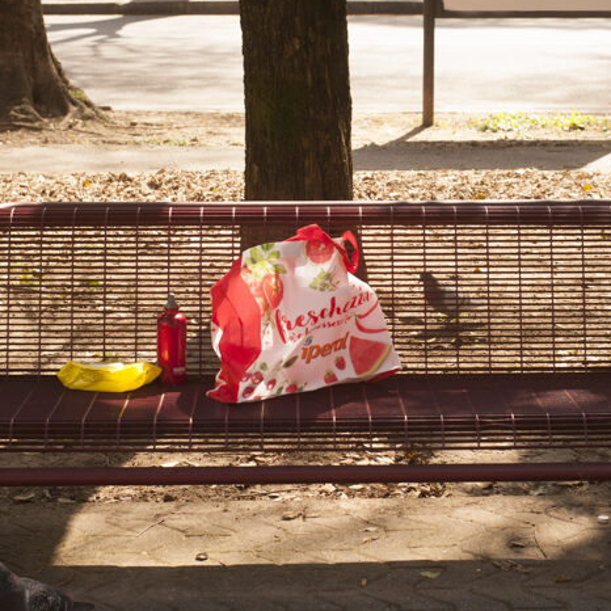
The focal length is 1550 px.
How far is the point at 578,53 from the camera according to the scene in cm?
1787

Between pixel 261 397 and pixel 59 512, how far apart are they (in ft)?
3.11

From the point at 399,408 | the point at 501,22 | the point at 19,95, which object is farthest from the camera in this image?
the point at 501,22

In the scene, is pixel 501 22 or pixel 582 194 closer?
pixel 582 194

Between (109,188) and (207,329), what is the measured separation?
4.66 m

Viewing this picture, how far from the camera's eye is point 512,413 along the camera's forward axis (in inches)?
172

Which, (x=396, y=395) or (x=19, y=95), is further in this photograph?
(x=19, y=95)

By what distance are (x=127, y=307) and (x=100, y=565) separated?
1.17 m

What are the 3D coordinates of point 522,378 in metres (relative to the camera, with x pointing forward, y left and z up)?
(4.86, -0.68, -0.23)

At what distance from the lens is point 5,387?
15.7 ft

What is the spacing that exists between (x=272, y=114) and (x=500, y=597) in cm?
246

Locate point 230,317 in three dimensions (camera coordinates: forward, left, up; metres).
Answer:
(4.58, 0.22, -0.04)

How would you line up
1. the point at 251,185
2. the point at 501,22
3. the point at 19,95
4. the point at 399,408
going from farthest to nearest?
the point at 501,22 → the point at 19,95 → the point at 251,185 → the point at 399,408

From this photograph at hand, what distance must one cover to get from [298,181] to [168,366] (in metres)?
1.57

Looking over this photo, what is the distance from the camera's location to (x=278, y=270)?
4618mm

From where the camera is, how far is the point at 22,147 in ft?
37.4

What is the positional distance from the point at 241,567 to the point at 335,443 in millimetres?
516

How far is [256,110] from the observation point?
6.13 m

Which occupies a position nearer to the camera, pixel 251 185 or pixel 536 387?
pixel 536 387

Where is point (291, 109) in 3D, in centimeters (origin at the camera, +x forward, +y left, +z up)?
(604, 5, 77)

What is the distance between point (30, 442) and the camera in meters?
4.36

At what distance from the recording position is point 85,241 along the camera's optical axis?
519 centimetres

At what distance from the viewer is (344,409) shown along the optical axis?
4.44 metres
